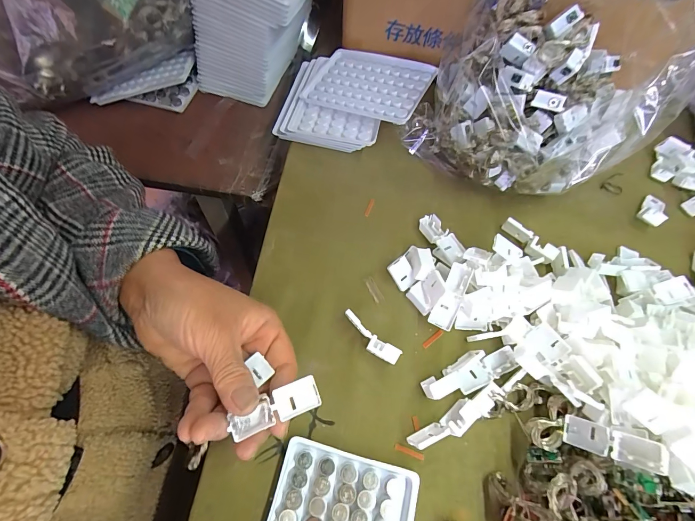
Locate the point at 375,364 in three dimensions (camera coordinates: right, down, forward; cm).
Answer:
(2.3, 8.4, 27.7)

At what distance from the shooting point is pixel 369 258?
12.66 inches

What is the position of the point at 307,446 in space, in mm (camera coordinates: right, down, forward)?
(-28, 132, 243)

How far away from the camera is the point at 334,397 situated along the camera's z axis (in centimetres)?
26.3

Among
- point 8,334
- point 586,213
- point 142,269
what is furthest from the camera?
point 586,213

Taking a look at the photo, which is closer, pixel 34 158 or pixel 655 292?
pixel 34 158

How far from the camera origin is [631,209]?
0.366 meters

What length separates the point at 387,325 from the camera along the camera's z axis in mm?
290

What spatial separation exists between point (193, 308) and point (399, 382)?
16.4 centimetres

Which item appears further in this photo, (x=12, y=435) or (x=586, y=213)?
(x=586, y=213)

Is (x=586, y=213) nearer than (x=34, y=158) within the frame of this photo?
No

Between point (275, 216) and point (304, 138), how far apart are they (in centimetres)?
9.6

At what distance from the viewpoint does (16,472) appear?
156 mm

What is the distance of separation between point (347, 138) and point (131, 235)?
0.718 ft

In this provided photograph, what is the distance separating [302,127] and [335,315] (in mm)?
204

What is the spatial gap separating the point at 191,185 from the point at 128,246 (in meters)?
0.170

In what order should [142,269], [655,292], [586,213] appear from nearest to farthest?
[142,269], [655,292], [586,213]

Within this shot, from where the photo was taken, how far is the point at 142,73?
430 mm

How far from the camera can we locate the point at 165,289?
0.224 metres

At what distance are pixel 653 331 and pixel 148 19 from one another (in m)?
0.545

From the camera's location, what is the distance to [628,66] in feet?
1.033

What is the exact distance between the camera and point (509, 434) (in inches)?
10.27

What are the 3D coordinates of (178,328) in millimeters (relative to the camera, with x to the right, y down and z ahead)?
(-106, 43, 215)
